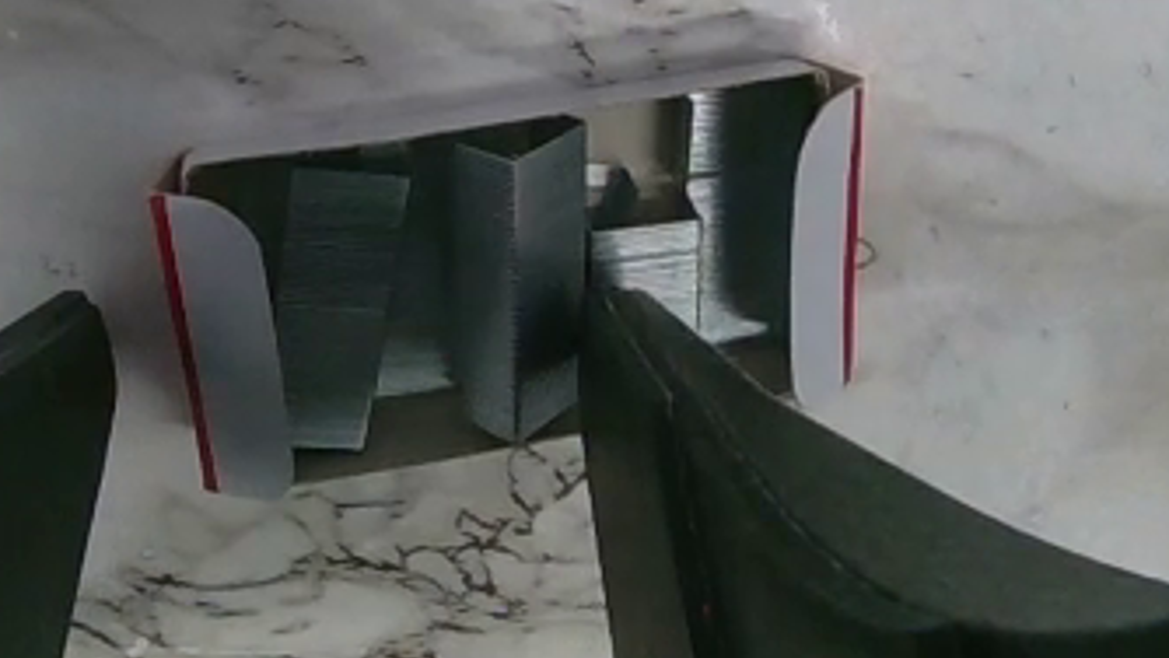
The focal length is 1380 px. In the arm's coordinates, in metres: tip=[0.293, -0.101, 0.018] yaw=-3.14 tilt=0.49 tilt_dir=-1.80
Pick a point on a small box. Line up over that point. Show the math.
Small box: at (719, 166)
Where the gripper would land: (341, 318)
Gap right in the picture: about 0.041 m
Gap up in the picture: about 0.016 m
Picture right, in the arm's axes = (cos(yaw), sin(yaw)) = (cos(-3.14), sin(-3.14)) = (-1.000, -0.002)
Picture up, in the arm's axes = (-sin(yaw), cos(yaw)) = (0.002, -1.000)
Move = gap right * picture right + gap up * picture up = 0.041 * (-1.000, -0.002) + 0.016 * (0.002, -1.000) = (-0.041, -0.016) m
New position = tip + move = (0.293, -0.101) + (-0.041, -0.016) = (0.252, -0.117) m
Length of the move = sqrt((-0.041)^2 + (-0.016)^2) = 0.044 m
Already lined up (within 0.02 m)? 0.044 >= 0.02, so no
